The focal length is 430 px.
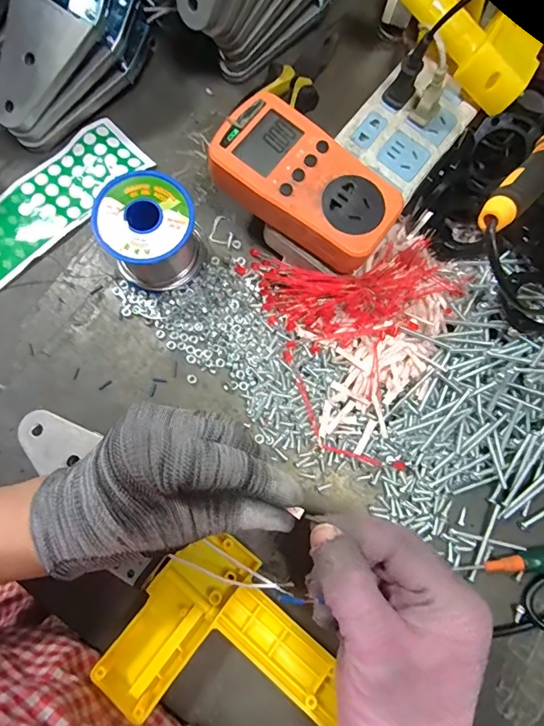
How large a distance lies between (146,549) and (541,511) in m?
0.28

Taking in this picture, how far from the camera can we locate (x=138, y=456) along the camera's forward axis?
19.6cm

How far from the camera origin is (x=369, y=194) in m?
0.29

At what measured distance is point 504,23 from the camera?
1.101ft

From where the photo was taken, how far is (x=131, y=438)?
0.20m

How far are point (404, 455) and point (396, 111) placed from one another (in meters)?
0.27

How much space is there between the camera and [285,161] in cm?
28.8

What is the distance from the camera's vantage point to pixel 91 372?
1.072 ft

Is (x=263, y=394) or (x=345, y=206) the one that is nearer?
(x=345, y=206)

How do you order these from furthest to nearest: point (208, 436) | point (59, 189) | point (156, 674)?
point (59, 189), point (156, 674), point (208, 436)

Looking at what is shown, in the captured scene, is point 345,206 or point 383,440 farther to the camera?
point 383,440

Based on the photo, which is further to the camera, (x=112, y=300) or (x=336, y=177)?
(x=112, y=300)

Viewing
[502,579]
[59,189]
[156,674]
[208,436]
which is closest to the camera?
[208,436]

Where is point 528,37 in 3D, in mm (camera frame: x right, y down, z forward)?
(205, -260, 347)

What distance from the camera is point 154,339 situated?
1.096 feet

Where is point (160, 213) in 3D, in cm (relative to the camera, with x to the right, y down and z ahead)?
(-7.4, -9.9, 28.8)

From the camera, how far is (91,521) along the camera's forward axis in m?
0.20

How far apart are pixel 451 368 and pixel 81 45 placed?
35.7 centimetres

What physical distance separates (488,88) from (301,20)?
0.17 metres

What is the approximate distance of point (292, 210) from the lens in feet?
0.93

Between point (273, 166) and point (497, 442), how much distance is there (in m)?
0.25

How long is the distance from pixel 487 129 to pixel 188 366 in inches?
11.61

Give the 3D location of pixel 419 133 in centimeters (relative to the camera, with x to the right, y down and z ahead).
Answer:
(11.7, -18.3, 34.5)
